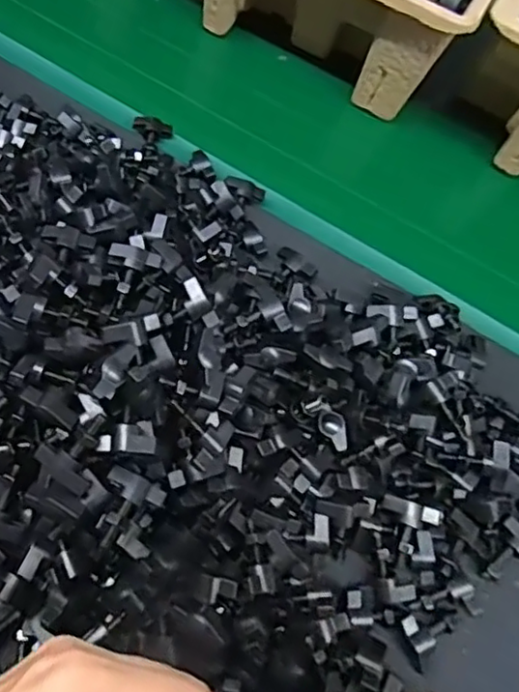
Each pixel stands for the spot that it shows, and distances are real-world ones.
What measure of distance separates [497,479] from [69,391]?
0.705ft

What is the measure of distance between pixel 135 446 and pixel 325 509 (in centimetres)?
11.1

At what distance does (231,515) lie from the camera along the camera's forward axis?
0.327 meters

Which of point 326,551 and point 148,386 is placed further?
point 326,551

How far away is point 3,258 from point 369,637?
248 millimetres

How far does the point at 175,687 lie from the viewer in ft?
0.725

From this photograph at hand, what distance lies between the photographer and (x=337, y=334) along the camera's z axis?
324mm

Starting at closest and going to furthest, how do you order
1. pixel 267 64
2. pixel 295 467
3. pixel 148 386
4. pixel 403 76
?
pixel 148 386 → pixel 295 467 → pixel 403 76 → pixel 267 64

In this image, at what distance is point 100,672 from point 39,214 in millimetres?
205

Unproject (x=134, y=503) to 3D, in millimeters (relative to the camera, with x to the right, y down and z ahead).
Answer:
(-55, 65, 274)

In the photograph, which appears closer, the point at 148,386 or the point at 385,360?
the point at 148,386

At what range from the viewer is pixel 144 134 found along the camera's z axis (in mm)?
389

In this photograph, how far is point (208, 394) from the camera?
0.964ft

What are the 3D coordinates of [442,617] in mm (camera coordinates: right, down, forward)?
(81, 124, 341)

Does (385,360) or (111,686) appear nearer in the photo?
(111,686)

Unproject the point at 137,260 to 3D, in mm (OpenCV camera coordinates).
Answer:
(-60, -42, 295)

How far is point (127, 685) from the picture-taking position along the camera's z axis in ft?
0.705

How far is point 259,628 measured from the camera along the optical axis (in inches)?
11.59

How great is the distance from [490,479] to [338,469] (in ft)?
0.245

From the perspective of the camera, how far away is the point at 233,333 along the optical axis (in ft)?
1.031

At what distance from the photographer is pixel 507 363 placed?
395 mm

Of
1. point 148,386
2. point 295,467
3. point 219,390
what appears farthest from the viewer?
point 295,467

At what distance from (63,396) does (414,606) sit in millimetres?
200
